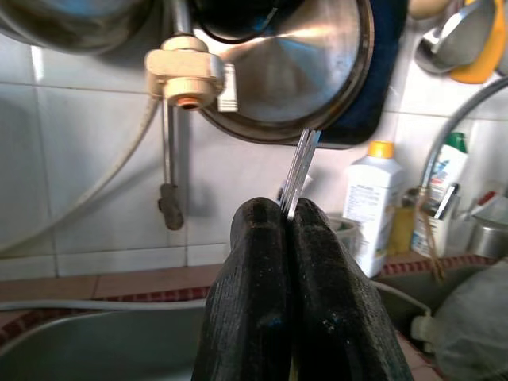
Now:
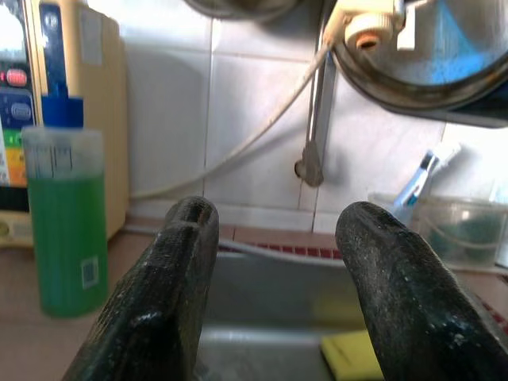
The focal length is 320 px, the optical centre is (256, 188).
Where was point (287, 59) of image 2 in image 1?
[133, 92]
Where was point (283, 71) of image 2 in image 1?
[130, 105]
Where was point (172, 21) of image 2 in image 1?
out of view
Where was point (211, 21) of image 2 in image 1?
[28, 48]
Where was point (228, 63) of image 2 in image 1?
[60, 98]
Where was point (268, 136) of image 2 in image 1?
[123, 175]
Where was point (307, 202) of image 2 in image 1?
[177, 238]
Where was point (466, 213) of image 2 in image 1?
hidden
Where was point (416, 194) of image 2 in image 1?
hidden
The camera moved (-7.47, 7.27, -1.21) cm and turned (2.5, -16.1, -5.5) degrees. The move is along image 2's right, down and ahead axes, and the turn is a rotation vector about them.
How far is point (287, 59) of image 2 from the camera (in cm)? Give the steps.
Same point in image 1: (133, 92)
Lens distortion: small
Without the rotation = (133, 92) rotated by (-2.5, 16.1, 5.5) degrees = (237, 106)
Disparity in x = 237 − 287 = -50 px
Pixels from centre = 237 − 256 = -19 px
Depth = (focal length × move right − pixels from centre × move ahead) / disparity = (320 × (-7.47) − (-19) × (-1.21)) / (-50) = (-2390.4 − 22.99) / (-50) = -2413.39 / (-50) = 48.3 cm
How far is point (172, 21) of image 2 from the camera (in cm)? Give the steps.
Same point in image 1: out of view, so can't triangulate
Estimated depth ≈ 46.4 cm
